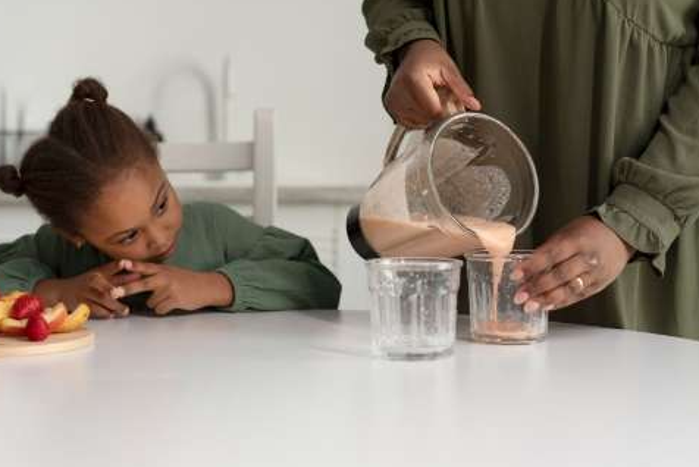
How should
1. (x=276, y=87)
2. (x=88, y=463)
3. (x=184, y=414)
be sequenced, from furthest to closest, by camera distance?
(x=276, y=87) → (x=184, y=414) → (x=88, y=463)

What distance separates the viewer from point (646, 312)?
1327 mm

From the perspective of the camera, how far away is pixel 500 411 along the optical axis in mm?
787

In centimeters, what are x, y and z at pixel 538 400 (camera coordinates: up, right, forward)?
(-12, 13, 83)

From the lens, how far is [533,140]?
135 cm

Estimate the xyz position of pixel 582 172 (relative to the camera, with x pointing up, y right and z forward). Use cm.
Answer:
(7, 26, 130)

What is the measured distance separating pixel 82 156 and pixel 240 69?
78.3 inches

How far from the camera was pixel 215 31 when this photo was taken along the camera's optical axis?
343cm

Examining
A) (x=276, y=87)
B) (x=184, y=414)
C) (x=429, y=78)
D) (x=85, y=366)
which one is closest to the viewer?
(x=184, y=414)

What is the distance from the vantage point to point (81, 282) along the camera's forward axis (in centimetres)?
138

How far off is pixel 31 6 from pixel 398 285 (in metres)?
2.63

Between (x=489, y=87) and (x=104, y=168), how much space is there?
0.51m

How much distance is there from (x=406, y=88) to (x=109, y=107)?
0.57 m

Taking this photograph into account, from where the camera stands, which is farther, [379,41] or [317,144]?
[317,144]

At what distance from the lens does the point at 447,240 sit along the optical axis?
1.12 metres

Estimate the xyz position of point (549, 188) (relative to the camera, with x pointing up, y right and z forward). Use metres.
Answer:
(0.05, 0.23, 1.34)

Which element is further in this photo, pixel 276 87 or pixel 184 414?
pixel 276 87

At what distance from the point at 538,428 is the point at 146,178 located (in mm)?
879

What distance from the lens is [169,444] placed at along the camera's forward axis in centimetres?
68

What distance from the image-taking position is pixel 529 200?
1.16 meters

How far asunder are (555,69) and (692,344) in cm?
36

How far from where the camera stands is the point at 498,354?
105cm

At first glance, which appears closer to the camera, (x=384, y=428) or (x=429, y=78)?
(x=384, y=428)
